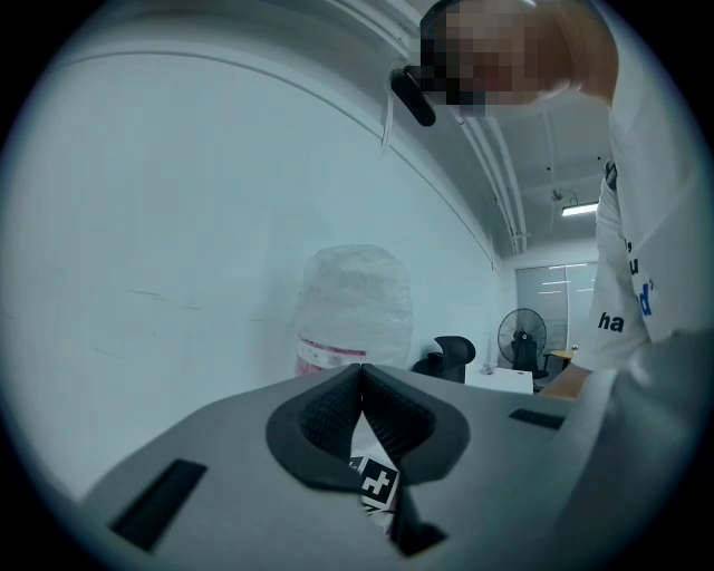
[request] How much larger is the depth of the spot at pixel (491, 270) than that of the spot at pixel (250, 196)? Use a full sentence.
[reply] Compared with the spot at pixel (250, 196), the spot at pixel (491, 270) is farther from the lens by 175.2 centimeters.
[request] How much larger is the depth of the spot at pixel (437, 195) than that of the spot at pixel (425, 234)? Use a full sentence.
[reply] Compared with the spot at pixel (425, 234), the spot at pixel (437, 195) is farther from the lens by 17.9 centimeters.
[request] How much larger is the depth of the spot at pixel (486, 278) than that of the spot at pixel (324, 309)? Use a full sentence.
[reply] Compared with the spot at pixel (324, 309), the spot at pixel (486, 278) is farther from the lens by 159.2 centimeters.
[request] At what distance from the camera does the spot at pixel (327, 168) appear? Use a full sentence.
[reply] The estimated depth of the spot at pixel (327, 168) from the camera is 53.3 centimeters.
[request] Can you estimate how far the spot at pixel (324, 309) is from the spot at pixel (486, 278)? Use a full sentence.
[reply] The direct distance between the spot at pixel (486, 278) and the spot at pixel (324, 309) works out to 235.9 centimeters.
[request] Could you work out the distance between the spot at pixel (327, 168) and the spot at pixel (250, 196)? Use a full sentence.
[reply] The straight-line distance between the spot at pixel (327, 168) and the spot at pixel (250, 196) is 29.8 centimeters.
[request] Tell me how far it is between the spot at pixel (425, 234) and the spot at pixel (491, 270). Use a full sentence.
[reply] The 3D distance between the spot at pixel (425, 234) and the spot at pixel (491, 270) comes to 202.8 centimeters.
